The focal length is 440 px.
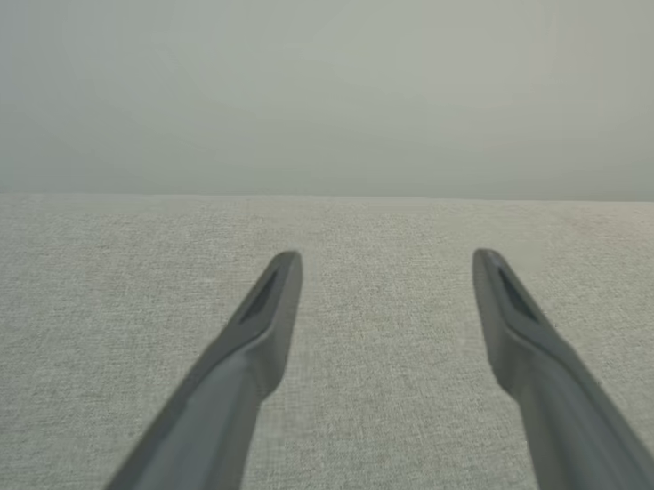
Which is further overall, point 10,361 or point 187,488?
point 10,361

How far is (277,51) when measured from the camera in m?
0.518

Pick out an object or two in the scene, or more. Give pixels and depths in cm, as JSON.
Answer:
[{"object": "wall", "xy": [335, 61], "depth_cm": 52.8}]

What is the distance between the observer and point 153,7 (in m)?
0.485

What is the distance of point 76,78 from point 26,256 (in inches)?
13.07

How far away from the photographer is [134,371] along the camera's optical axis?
0.724 ft

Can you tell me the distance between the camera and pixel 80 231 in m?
0.318

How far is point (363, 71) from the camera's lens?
0.537m

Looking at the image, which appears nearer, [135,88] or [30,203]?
[30,203]

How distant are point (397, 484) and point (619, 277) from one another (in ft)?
0.808

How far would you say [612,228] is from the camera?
38.8cm

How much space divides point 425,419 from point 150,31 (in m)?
0.504

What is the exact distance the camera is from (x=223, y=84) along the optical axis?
0.540m

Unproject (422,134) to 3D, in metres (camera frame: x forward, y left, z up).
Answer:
(0.592, -0.132, 0.155)

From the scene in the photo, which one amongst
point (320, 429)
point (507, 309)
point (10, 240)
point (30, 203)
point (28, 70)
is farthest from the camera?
point (28, 70)

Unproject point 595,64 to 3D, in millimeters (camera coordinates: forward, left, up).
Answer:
(545, -363, 246)

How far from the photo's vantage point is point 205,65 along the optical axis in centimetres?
52.5

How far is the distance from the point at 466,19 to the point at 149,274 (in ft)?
1.518
